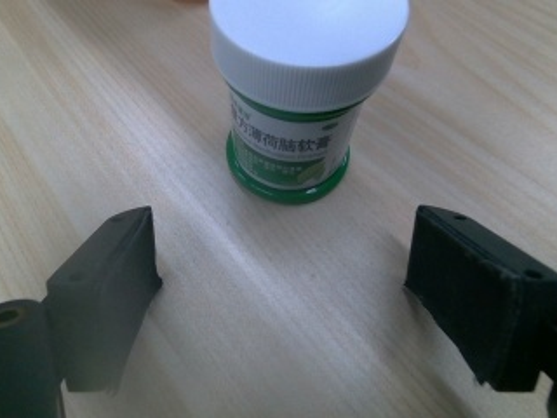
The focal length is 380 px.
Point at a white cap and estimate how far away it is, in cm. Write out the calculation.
Pixel: (303, 51)
Opposite edges: (214, 56), (392, 56)
Span in the image = 392 - 214 = 178 px
Physical span ≈ 3.5 cm
Depth = focal length * physical span / span in the image = 380 * 3.5 / 178 = 7.5 cm
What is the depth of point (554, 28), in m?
0.151
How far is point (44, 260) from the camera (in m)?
0.109
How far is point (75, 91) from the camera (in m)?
0.138
